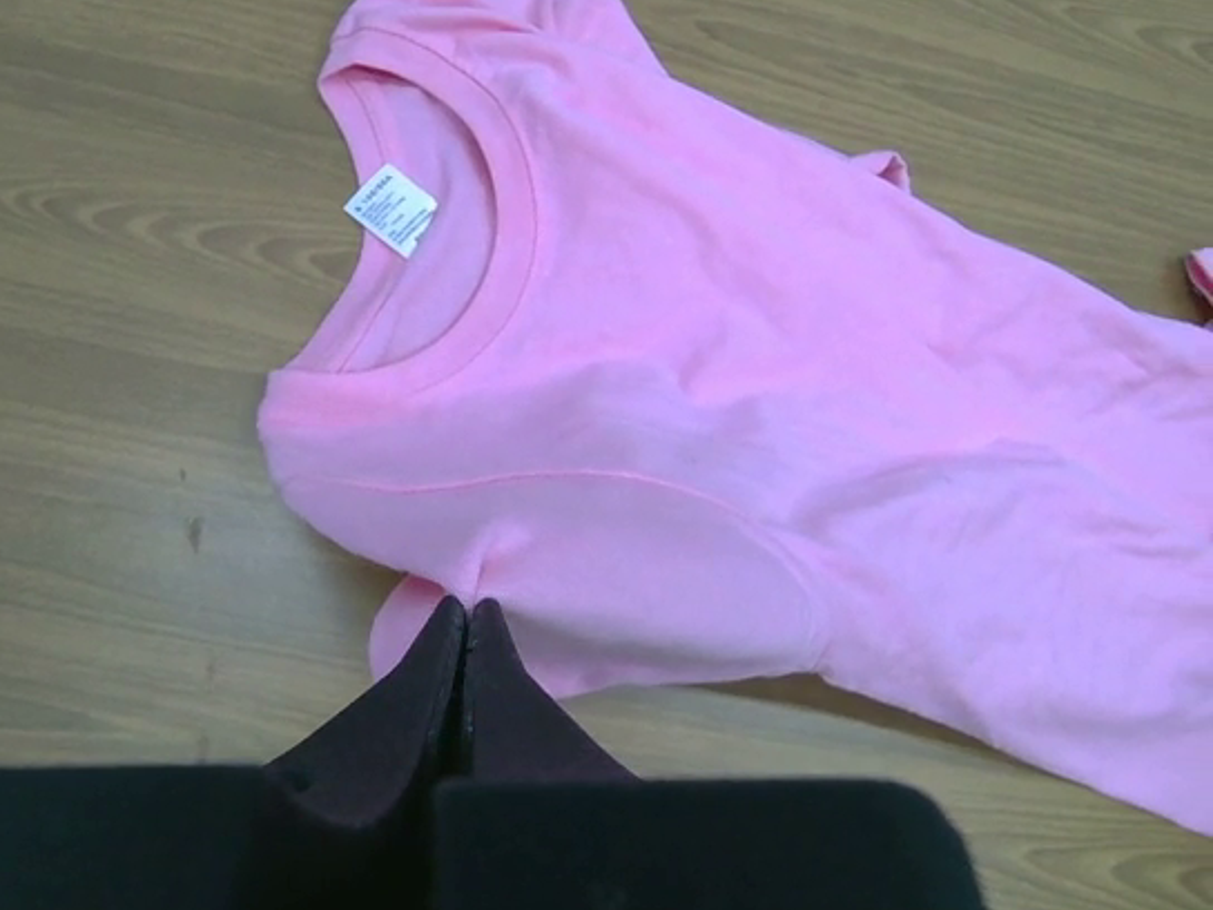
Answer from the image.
white tag pixel: (391,208)
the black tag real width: no black tag in this image
